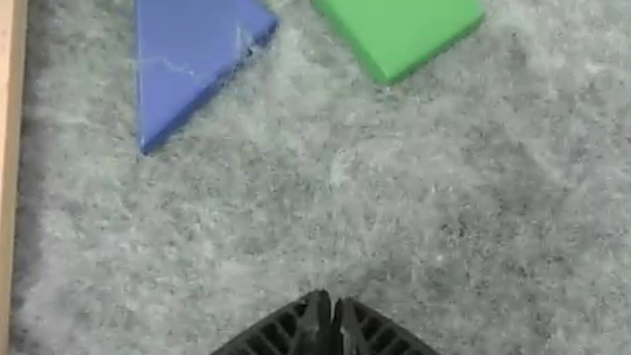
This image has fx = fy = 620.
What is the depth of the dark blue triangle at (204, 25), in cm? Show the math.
Physical size: about 3.5 cm
Endpoints: (136, 27), (276, 23)
Size in pixels = sqrt((276 - 136)^2 + (27 - 23)^2) = 140 px
Depth = focal length * physical size / size in pixels = 620 * 3.5 / 140 = 15.5 cm
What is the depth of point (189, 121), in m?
0.16
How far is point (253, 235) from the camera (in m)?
0.16
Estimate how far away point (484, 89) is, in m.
0.18
